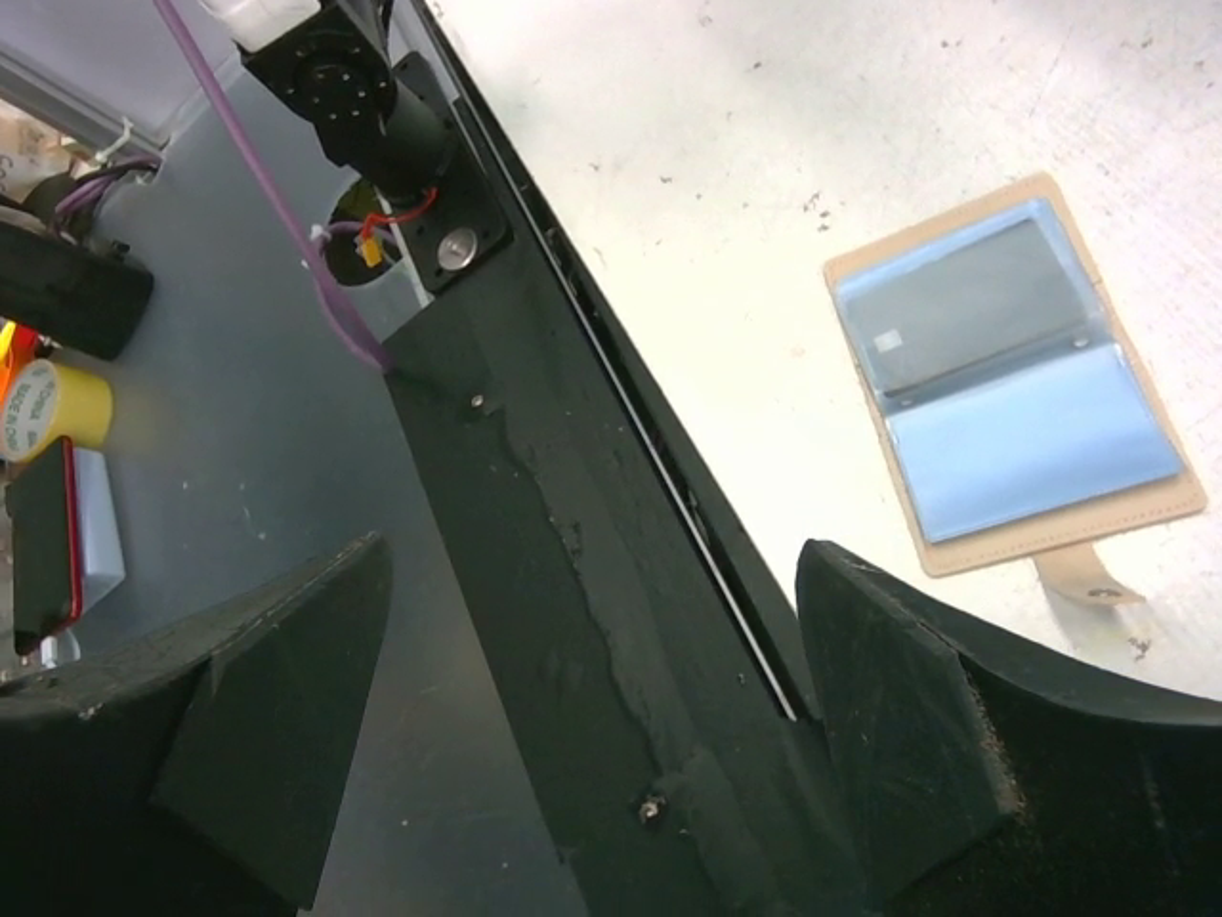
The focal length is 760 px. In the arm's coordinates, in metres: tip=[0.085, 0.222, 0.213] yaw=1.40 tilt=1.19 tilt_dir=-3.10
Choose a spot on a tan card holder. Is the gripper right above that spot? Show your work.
Tan card holder: at (1041, 535)
Where the gripper would land: (823, 612)
Error right in the image ≈ 0.090 m
Error up in the image ≈ 0.027 m
Image right, in the arm's axes = (cos(yaw), sin(yaw)) = (cos(1.40), sin(1.40)) = (0.170, 0.985)
Image up, in the arm's axes = (-sin(yaw), cos(yaw)) = (-0.985, 0.170)
Move = error right × image right + error up × image up = 0.090 × (0.170, 0.985) + 0.027 × (-0.985, 0.170) = (-0.011, 0.093) m
Target = tip + move = (0.085, 0.222) + (-0.011, 0.093) = (0.074, 0.315) m
Length of the move = √((-0.011)² + 0.093²) = 0.094 m
Lined up (within 0.02 m)? 0.094 ≥ 0.02, so no
